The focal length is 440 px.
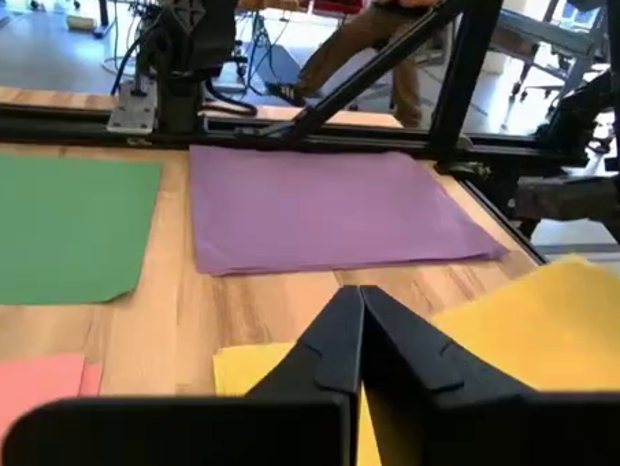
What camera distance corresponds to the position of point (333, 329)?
8.0cm

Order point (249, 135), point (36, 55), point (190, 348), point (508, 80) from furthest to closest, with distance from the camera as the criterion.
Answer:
point (508, 80), point (36, 55), point (249, 135), point (190, 348)

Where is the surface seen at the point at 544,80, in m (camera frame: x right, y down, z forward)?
(1.835, -1.196, 3.385)

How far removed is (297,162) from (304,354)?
20.25 inches

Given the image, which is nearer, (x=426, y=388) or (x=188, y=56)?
(x=426, y=388)

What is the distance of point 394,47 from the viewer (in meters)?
0.549

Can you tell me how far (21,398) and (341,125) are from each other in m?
0.517

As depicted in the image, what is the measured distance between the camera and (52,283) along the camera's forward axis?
342 millimetres

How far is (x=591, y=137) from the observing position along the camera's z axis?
679 mm

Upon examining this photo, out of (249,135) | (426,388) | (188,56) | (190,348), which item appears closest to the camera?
(426,388)

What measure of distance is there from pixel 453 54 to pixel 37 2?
4.752 m

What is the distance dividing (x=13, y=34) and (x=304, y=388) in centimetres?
430.0

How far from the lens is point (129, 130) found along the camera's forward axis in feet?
1.752

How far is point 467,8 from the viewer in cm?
54.1

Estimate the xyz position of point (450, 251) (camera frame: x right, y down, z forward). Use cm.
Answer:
(14.6, 1.9, 45.4)

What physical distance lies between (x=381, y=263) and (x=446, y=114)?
30.1 cm

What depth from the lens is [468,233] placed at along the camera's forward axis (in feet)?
1.599

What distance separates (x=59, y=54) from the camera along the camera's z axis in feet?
10.532

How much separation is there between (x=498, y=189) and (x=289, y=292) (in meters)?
0.458

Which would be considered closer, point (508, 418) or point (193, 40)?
point (508, 418)

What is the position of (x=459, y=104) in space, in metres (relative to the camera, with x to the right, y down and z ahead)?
(0.208, -0.178, 0.607)

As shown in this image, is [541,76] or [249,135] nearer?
[249,135]

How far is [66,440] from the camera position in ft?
0.120
